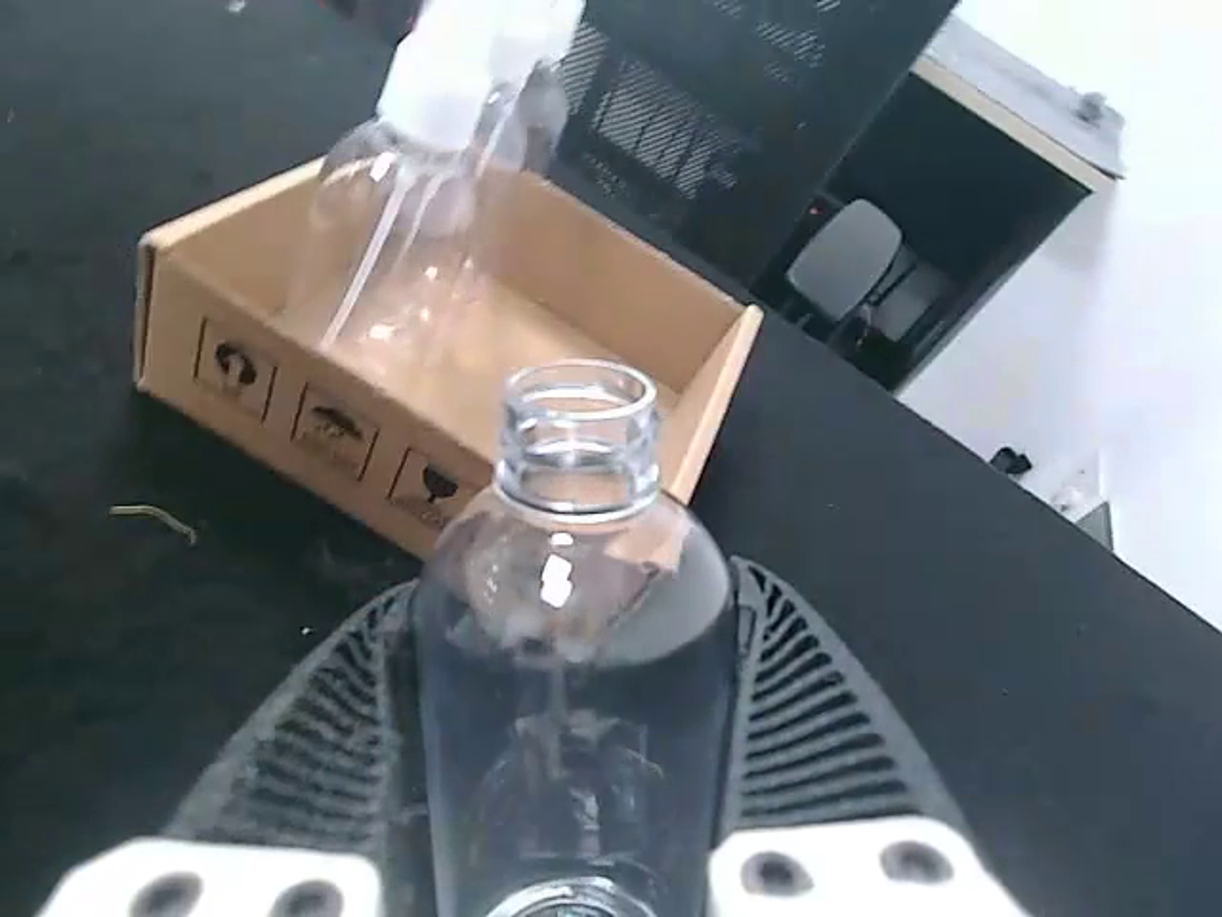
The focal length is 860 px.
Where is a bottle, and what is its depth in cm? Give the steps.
Location: (392, 214)
Edge pixels: (324, 166), (473, 206)
Size in pixels = sqrt((473 - 324)^2 + (206 - 166)^2) = 154 px
True size ≈ 3.9 cm
Distance from the camera = focal length * true size / size in pixels = 860 * 3.9 / 154 = 21.8 cm
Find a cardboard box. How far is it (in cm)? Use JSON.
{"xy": [401, 453], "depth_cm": 23.3}
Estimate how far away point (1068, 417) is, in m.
1.431
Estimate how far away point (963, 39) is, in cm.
137.6
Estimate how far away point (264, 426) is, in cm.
24.5
